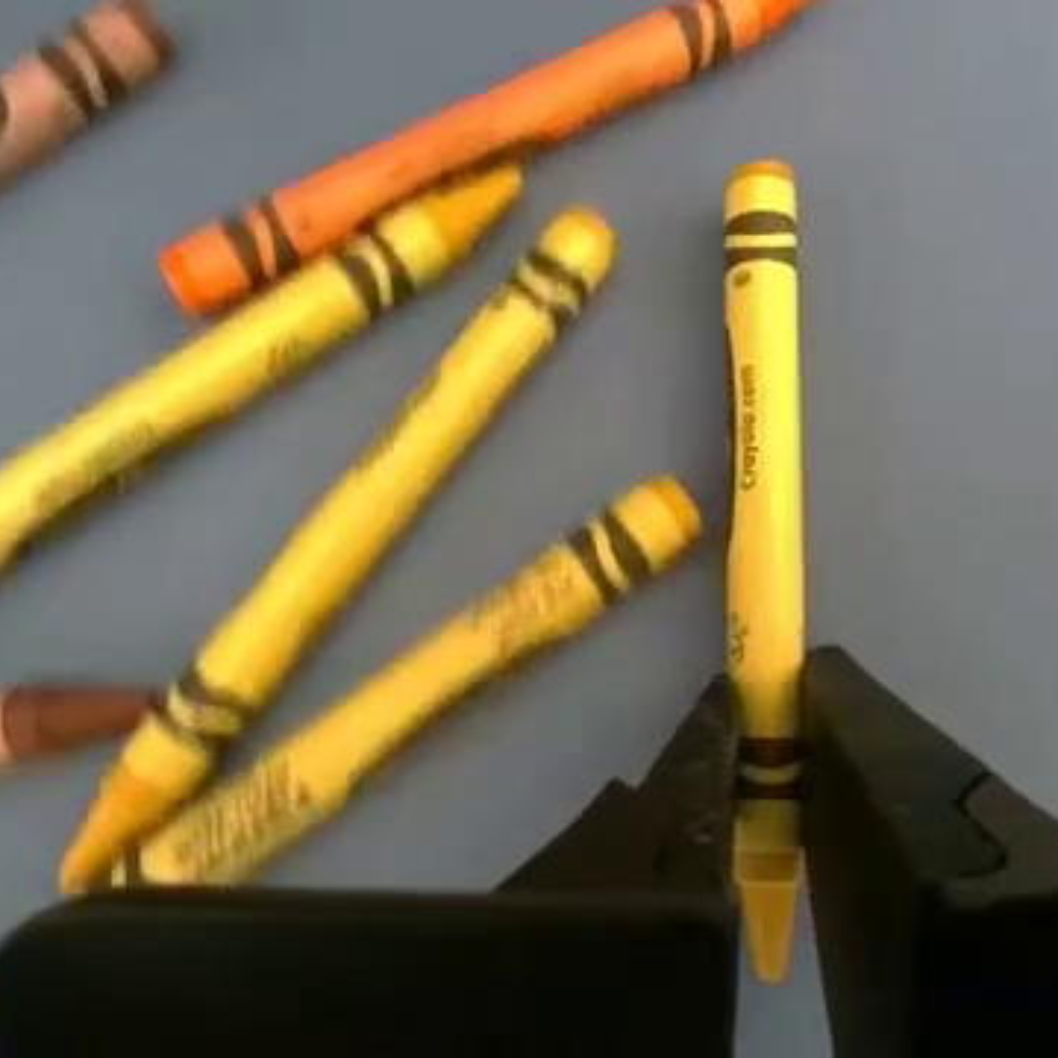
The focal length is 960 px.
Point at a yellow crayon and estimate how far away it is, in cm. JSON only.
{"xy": [762, 501], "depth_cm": 9.9}
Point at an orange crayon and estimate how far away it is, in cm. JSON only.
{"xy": [468, 142], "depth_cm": 10.6}
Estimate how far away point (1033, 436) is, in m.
0.109
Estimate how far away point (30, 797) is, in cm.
9.7
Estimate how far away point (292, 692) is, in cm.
10.0
